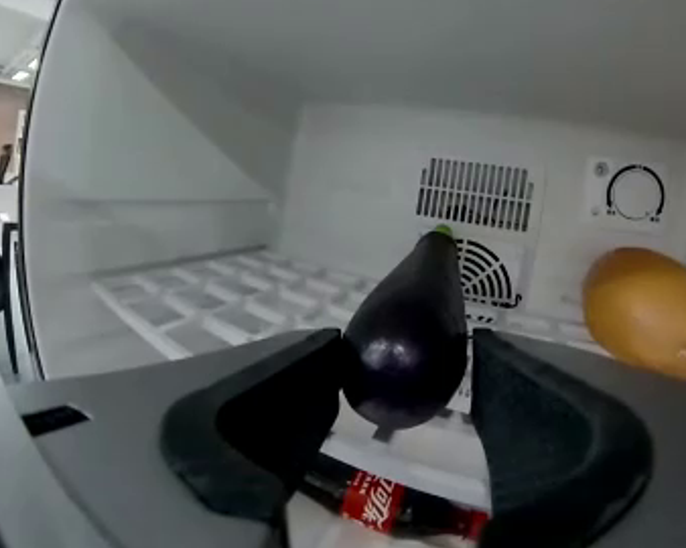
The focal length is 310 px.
Which one is closer to the lens, point (x=201, y=248) or point (x=126, y=287), in this image?

Point (x=126, y=287).

Range to point (x=534, y=297)? A rough figure will do.

About 21 cm.

Distance of point (x=126, y=287) relative to point (x=193, y=242)? A rough figure will do.

About 7 cm.

Which of point (x=315, y=1) or point (x=615, y=175) is the shorter distance from the camera?

Point (x=315, y=1).

What's the depth of point (x=195, y=70) in this frame? A rough figure will do.

About 17 cm.

Where along the depth axis is point (x=193, y=242), counting from the camera? A rough figure will do.

About 23 cm.

